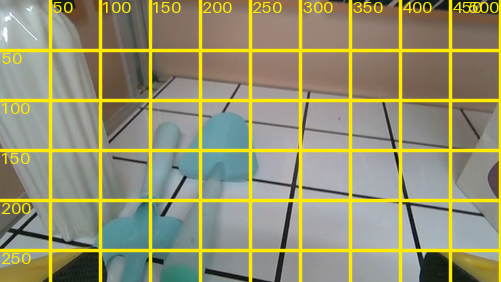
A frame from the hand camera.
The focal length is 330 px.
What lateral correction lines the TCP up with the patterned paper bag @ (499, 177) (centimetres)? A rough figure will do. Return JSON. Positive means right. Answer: {"right_cm": 19}
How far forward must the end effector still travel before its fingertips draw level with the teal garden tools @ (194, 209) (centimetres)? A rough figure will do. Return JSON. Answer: {"estimate_cm": 13}
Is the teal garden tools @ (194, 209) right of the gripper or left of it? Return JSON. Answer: {"estimate": "left"}
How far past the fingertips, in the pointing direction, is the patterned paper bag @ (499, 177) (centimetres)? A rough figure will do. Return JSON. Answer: {"estimate_cm": 15}
